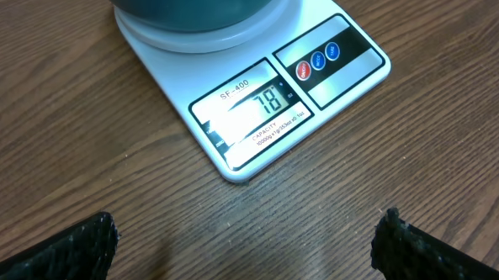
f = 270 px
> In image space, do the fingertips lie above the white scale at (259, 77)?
no
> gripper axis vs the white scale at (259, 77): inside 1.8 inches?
yes
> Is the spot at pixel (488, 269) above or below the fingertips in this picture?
below
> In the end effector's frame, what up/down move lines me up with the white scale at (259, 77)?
up: 0.8 inches
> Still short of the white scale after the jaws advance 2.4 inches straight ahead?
yes
